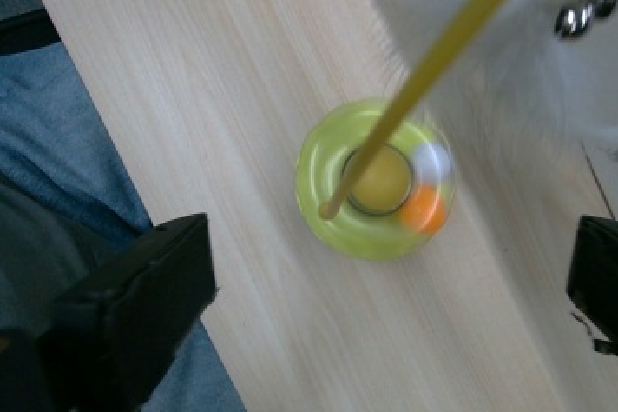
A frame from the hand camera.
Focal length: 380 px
Give me the width of the orange ball located at x=422, y=212, please. [cm] Just the number.
Answer: 2.3
Along the viewing direction, how far away is the orange ball located at x=422, y=212? [cm] Just the number.
Answer: 19.9
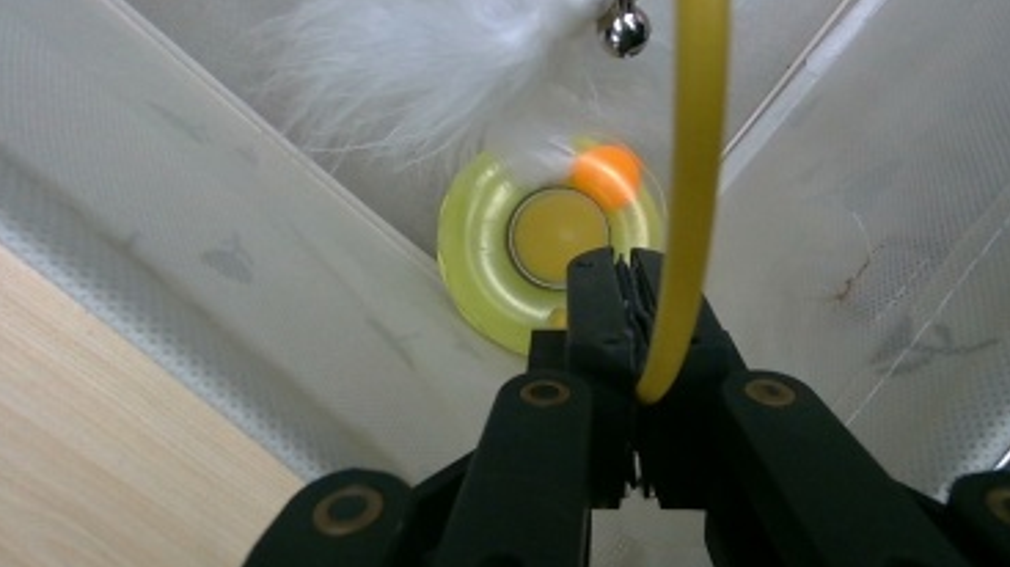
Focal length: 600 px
Along the viewing direction, how far away is the orange ball? [cm] Just the number.
Answer: 21.4
